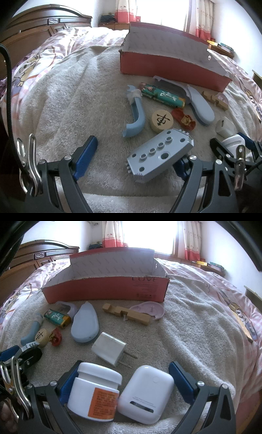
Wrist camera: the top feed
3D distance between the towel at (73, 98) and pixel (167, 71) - 0.170 m.
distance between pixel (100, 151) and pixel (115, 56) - 0.233 m.
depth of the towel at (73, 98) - 0.139 m.
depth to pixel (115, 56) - 0.240 m.
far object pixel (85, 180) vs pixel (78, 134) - Pixel (78, 134).
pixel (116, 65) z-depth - 0.211 m.
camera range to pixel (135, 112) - 0.127 m.
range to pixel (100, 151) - 0.105 m.
